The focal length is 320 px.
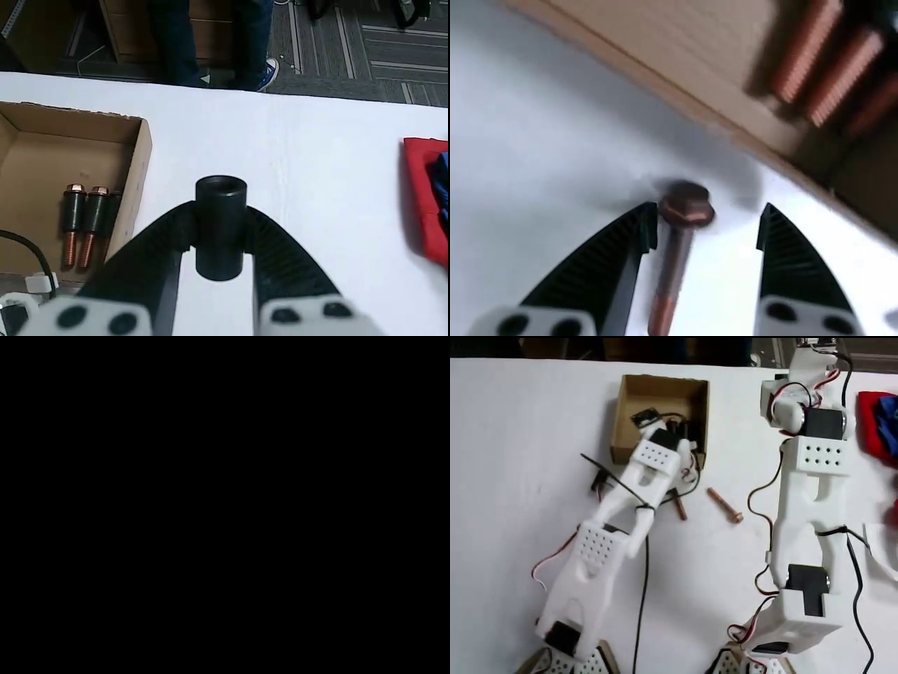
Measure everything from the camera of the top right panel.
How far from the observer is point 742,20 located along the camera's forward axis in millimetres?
108

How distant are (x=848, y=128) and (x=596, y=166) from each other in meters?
0.10

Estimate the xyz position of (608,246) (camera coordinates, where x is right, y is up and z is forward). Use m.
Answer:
(-0.022, -0.026, 0.104)

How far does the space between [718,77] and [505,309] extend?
0.10 metres

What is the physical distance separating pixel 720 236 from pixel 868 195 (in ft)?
0.19

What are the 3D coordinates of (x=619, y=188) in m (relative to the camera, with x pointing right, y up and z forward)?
(-0.022, -0.008, 0.129)

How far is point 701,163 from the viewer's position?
12.9 centimetres

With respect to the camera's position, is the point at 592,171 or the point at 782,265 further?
the point at 592,171

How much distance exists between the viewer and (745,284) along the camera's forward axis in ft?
0.49

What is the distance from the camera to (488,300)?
0.14 metres

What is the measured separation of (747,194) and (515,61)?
10.2 cm

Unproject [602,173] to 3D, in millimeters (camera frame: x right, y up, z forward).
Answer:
(-28, -2, 126)

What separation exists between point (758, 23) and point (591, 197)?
9.0 centimetres

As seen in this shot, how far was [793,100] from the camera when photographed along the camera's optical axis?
4.69 inches

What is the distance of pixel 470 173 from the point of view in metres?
0.12

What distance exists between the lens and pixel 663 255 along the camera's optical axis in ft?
0.46

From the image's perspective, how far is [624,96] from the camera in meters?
0.12

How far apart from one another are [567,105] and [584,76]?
0.041 ft

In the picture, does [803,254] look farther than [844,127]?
No

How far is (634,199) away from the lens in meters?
0.13

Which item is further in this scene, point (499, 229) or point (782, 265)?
point (499, 229)
